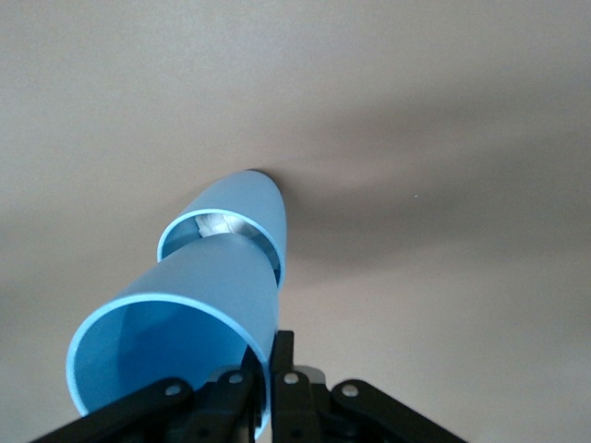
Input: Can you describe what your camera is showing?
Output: Two light blue cups lie end to end on a plain greyish surface, with your black gripper fingers at the nearer one.
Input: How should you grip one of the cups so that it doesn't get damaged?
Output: Close your fingers gently on its wall, using only enough force to keep it from slipping.
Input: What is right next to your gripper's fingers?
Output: A blue cup
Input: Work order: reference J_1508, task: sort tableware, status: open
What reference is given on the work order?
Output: The work order's reference is J_1508.
Input: Relative to the camera, is the surface at x=134, y=395 farther off than the surface at x=549, y=116?
Output: No.
Input: How far away from the viewer does the point at x=254, y=208 sit?
Output: The camera is 20.8 centimetres from the point at x=254, y=208.
Input: The surface at x=415, y=180 is how far from the camera?
Output: Approximately 29.8 centimetres.
